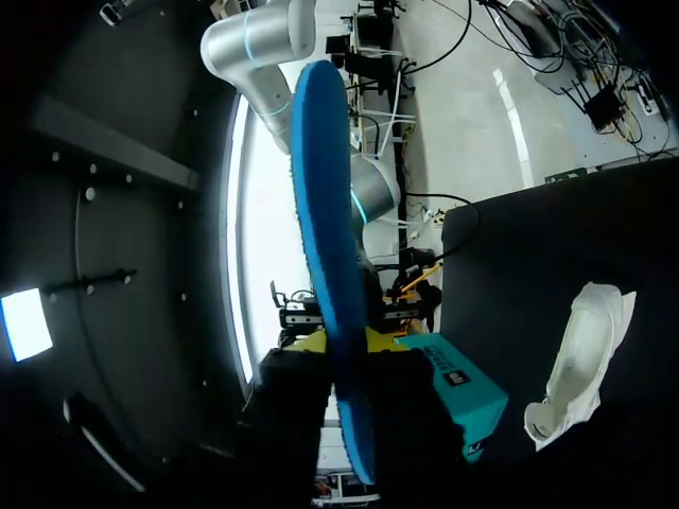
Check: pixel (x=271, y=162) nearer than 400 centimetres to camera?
Yep
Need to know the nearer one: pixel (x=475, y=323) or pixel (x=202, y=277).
Pixel (x=475, y=323)
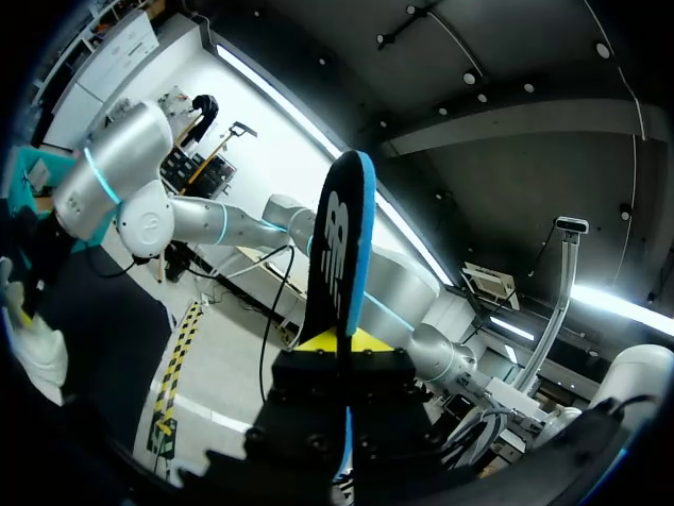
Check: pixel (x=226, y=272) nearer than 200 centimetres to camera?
Nope
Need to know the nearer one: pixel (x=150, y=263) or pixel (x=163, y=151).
Pixel (x=163, y=151)
